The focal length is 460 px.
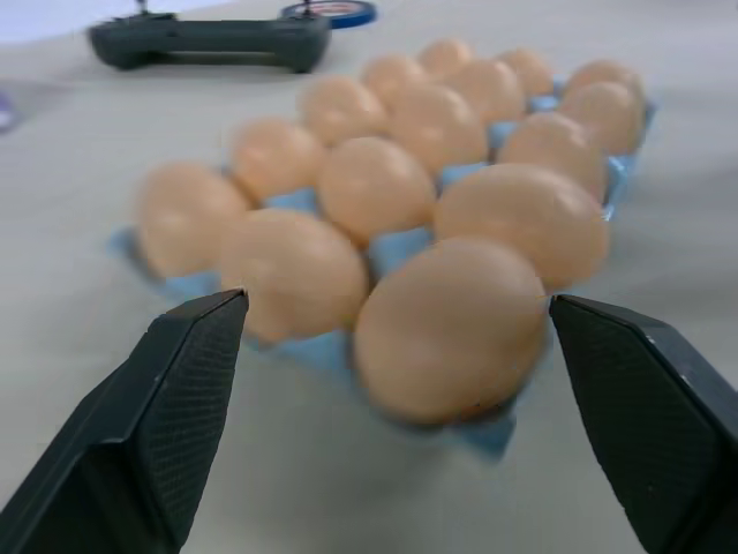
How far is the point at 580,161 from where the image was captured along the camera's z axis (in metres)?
0.158

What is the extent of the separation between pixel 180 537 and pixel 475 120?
0.178 m

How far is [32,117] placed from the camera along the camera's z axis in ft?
1.128

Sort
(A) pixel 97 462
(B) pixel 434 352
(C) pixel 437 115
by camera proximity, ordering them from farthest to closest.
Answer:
(C) pixel 437 115 > (B) pixel 434 352 > (A) pixel 97 462

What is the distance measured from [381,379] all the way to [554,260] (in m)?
0.055

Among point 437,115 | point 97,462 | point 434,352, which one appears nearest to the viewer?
point 97,462

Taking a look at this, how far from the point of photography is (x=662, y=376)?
6.5 cm

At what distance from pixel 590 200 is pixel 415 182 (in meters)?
0.057

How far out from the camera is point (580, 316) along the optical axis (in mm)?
88

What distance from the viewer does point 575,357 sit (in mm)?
88

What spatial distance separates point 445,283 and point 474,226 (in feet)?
0.093

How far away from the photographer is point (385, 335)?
10.2cm

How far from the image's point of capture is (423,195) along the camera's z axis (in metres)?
0.158

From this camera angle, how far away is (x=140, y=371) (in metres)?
0.064

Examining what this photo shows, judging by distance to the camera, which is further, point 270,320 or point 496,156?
point 496,156

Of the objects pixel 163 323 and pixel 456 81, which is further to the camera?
pixel 456 81

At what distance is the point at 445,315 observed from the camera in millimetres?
96

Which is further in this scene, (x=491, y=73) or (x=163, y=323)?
(x=491, y=73)

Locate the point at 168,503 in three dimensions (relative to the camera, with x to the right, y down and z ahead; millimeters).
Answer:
(-27, 31, 63)

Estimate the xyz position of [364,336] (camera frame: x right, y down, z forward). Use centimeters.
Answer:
(-0.1, 1.3, 10.8)

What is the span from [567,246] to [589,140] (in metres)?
0.069

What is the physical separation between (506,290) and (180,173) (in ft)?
0.383

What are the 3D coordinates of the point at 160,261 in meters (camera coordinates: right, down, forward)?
(-0.068, -0.006, 0.150)
